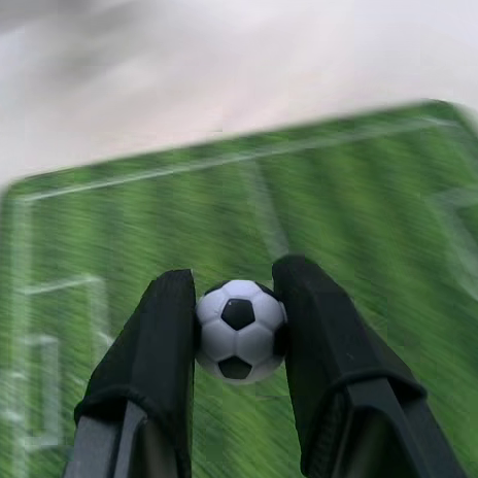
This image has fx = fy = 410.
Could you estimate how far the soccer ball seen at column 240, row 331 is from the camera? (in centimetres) 8.2 centimetres.
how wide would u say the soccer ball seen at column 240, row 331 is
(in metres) 0.016 metres.
